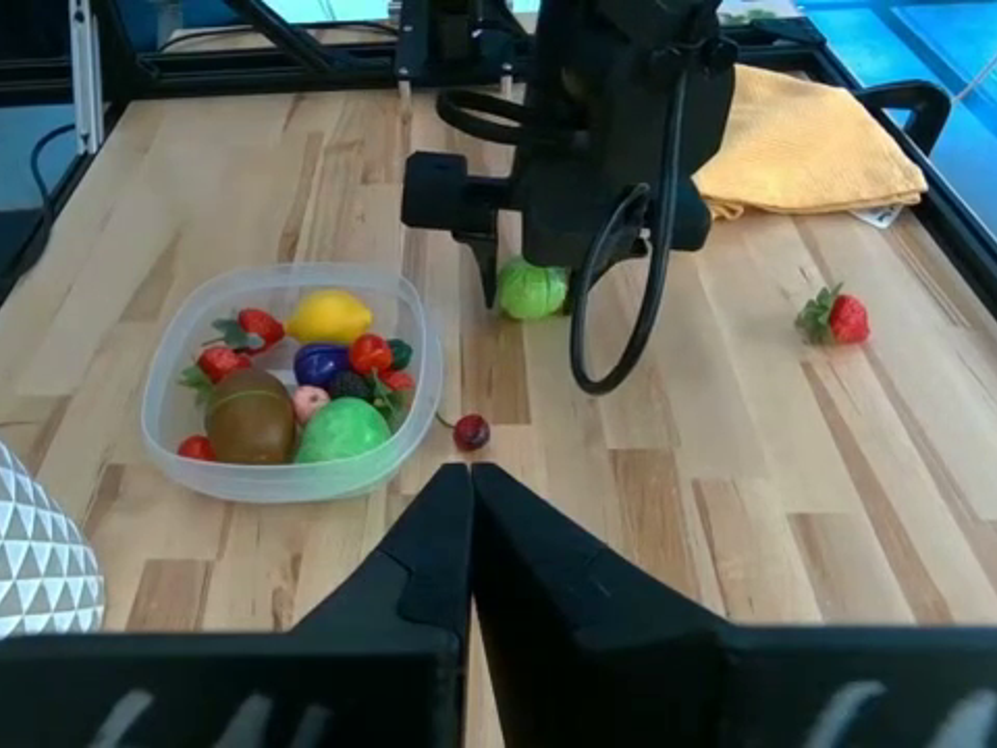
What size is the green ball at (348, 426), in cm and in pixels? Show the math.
True span: about 4.6 cm
Opposite edges: (302, 438), (383, 418)
Span in pixels = sqrt((383 - 302)^2 + (438 - 418)^2) = 83 px
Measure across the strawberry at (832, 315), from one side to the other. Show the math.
True span: about 3.5 cm
Opposite edges: (832, 287), (832, 341)
Span in pixels = 341 - 287 = 54 px
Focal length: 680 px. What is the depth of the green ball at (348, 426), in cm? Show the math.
Depth = focal length * true span / span in pixels = 680 * 4.6 / 83 = 37.7 cm
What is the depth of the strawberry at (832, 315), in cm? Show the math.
Depth = focal length * true span / span in pixels = 680 * 3.5 / 54 = 44.1 cm
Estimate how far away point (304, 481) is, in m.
0.361
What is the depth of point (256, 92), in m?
0.722
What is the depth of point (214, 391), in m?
0.398
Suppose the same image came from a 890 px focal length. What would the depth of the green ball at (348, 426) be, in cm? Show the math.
Depth = focal length * true span / span in pixels = 890 * 4.6 / 83 = 49.3 cm
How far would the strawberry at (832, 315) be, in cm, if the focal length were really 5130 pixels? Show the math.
Depth = focal length * true span / span in pixels = 5130 * 3.5 / 54 = 332.5 cm
